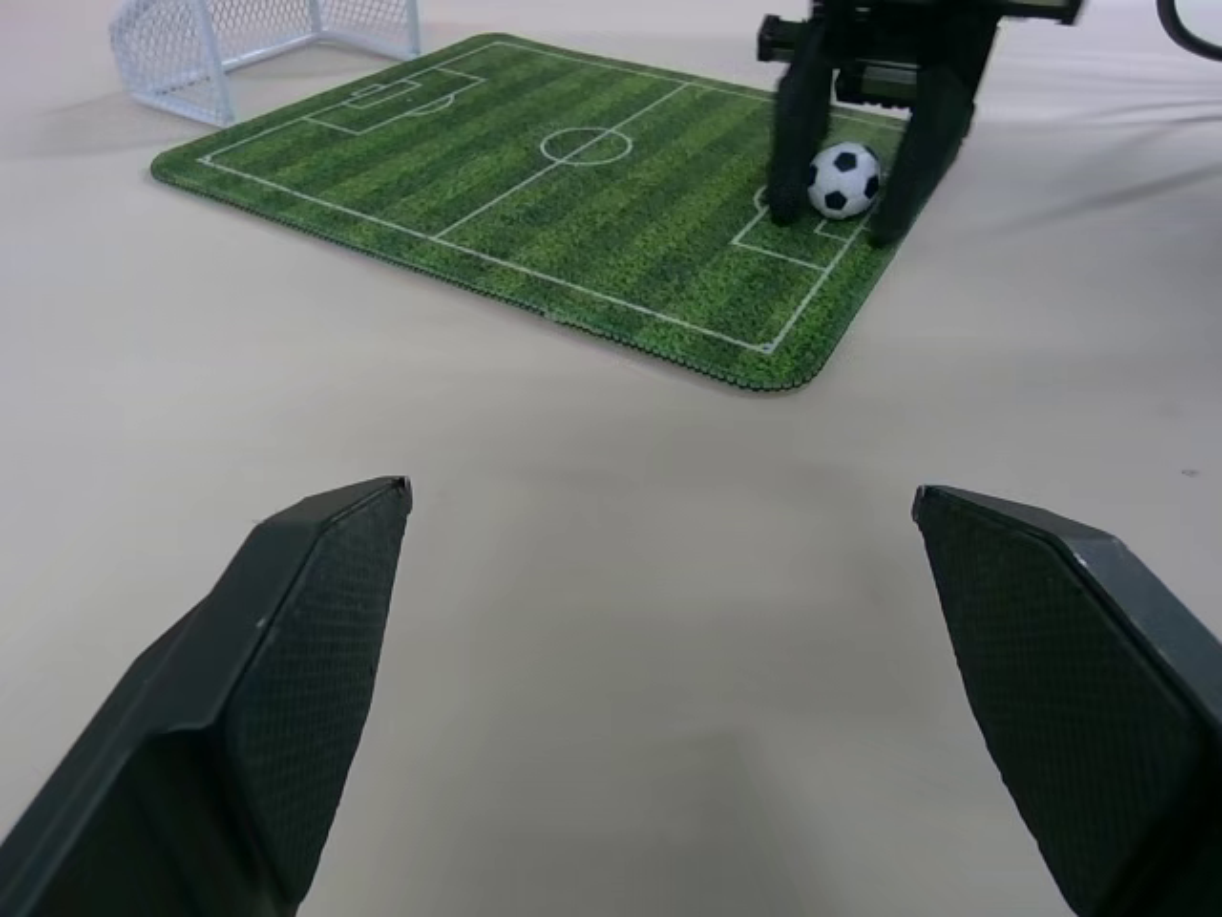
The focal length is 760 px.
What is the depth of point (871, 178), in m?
0.228
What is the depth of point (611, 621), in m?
0.124
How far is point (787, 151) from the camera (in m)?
0.231
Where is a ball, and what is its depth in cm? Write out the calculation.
Location: (841, 182)
Opposite edges: (844, 142), (844, 218)
Apparent size = 218 - 142 = 76 px
Real size ≈ 2.3 cm
Depth = focal length · real size / apparent size = 760 · 2.3 / 76 = 23.0 cm
